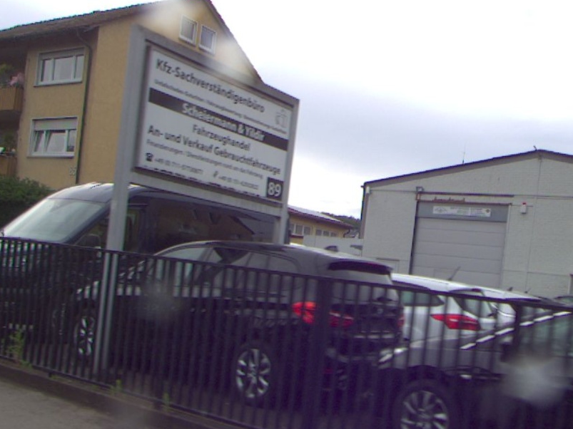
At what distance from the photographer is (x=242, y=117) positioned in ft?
29.8

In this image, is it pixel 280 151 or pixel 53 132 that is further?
pixel 53 132

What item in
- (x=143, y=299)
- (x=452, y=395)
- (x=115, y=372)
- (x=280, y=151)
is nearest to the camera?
(x=452, y=395)

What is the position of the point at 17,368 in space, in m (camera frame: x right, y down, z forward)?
(-2.68, 1.51, 7.38)

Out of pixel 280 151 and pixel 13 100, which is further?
pixel 13 100

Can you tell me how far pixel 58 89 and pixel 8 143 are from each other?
3465mm

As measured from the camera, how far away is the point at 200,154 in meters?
8.55

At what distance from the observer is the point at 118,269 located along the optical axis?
25.3ft

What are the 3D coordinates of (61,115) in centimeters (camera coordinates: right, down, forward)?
(-858, -360, 2927)

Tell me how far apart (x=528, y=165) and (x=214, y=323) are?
22261mm

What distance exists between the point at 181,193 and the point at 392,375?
4277 mm

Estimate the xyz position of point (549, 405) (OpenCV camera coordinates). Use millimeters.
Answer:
(1581, 1099, 4010)

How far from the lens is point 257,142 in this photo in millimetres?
9353

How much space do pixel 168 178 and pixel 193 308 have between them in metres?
2.56

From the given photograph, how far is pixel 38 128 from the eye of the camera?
30.4 meters

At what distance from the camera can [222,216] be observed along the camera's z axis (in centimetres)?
1241

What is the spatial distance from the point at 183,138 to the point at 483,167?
67.0 feet

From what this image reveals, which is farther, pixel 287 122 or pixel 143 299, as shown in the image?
pixel 287 122

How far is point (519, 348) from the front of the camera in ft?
13.9

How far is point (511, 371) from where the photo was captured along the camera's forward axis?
4.25 meters

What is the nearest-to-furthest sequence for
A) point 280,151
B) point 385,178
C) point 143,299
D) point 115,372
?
point 143,299
point 115,372
point 280,151
point 385,178

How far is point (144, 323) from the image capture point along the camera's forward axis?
641 cm

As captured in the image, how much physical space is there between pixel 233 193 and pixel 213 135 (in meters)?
0.79
